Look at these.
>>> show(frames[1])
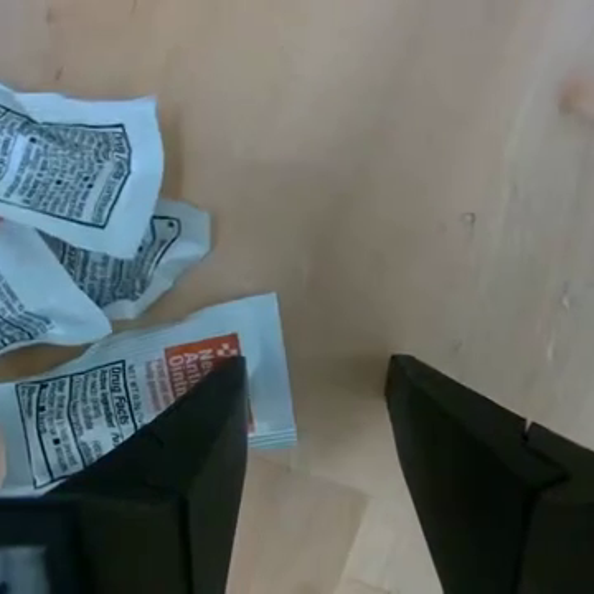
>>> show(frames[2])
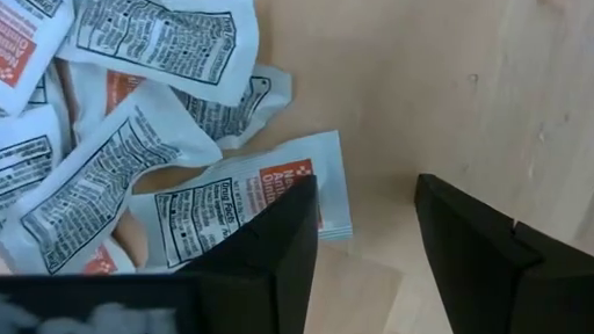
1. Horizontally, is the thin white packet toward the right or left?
Left
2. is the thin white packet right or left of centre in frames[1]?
Left
